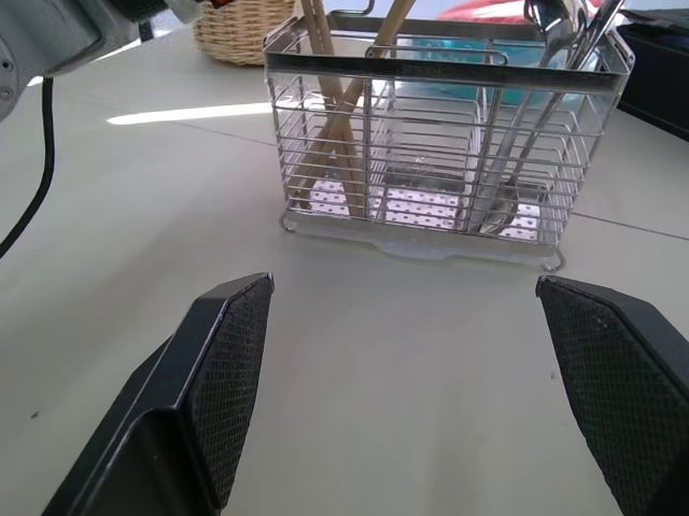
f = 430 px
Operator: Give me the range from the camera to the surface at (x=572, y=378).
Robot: The surface at (x=572, y=378) sits about 85 mm away.
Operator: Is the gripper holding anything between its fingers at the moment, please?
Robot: No, it's empty.
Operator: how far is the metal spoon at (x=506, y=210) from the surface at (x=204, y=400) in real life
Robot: It comes to 279 mm.
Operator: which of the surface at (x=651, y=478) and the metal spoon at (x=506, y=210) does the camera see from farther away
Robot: Probably the metal spoon at (x=506, y=210).
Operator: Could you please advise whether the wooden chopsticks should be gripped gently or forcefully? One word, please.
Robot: Gently
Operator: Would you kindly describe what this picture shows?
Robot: Two black gripper fingers face a wire basket holding wooden sticks and metal utensils on a pale surface, with a woven basket and other items behind it.
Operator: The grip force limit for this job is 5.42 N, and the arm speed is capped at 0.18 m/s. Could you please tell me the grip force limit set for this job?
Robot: 5.42 N
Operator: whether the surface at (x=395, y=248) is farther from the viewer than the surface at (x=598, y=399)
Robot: Yes
